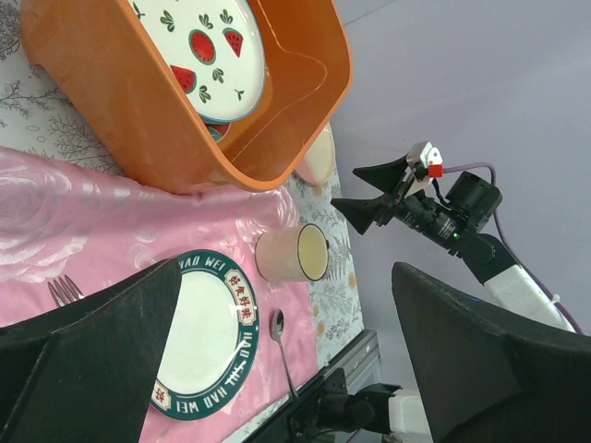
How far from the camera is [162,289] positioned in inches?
5.13

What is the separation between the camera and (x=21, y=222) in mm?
308

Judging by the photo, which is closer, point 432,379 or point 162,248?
point 432,379

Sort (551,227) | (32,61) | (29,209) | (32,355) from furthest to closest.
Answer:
(551,227) > (32,61) > (29,209) > (32,355)

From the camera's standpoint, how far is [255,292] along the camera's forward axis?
55.6 centimetres

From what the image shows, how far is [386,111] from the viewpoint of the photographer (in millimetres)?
821

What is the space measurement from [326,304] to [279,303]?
0.557ft

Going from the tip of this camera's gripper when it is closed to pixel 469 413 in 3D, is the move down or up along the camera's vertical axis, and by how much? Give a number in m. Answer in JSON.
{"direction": "down", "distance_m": 0.027}

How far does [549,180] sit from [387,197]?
36.1 centimetres

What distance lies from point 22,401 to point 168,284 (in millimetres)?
73

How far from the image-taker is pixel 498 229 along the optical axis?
71.3 cm

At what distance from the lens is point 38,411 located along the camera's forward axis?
0.222 ft

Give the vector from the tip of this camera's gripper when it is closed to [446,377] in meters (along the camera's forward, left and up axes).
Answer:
(-0.052, -0.044, -0.023)

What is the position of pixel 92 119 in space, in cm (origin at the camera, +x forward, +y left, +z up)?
(34.7, 18.9, 10.2)

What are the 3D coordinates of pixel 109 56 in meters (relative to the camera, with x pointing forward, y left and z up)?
(0.277, 0.138, 0.130)

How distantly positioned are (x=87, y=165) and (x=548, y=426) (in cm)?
41.3

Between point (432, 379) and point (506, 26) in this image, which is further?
point (506, 26)

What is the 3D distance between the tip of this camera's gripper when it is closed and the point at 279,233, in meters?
0.41

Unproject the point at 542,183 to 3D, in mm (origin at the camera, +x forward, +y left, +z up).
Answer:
(671, -477, 78)

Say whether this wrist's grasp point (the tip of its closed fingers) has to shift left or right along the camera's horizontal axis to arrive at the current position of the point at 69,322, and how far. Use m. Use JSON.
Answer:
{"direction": "left", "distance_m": 0.048}

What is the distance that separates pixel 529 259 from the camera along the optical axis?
69.4cm

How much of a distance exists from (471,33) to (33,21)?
0.74 meters

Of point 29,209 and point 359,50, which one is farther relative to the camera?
point 359,50

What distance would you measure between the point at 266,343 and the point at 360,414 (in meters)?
0.20

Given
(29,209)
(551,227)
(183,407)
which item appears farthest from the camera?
(551,227)

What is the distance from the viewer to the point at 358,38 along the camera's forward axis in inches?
33.04

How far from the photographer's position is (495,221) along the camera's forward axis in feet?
2.35
